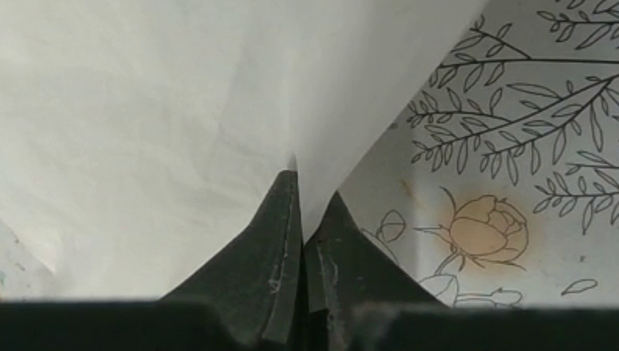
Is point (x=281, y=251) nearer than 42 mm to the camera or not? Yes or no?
No.

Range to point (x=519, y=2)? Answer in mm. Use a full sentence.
Point (x=519, y=2) lies at roughly 121 mm from the camera.

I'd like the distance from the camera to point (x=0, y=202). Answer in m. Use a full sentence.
Point (x=0, y=202) lies at roughly 0.281 m from the camera.

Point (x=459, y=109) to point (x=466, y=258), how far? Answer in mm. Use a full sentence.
The straight-line distance between point (x=459, y=109) and point (x=466, y=258) is 37 mm.

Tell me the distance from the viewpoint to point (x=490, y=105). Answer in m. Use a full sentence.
The range from the camera to point (x=490, y=105) is 0.135 m.

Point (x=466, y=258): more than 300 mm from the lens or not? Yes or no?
No.

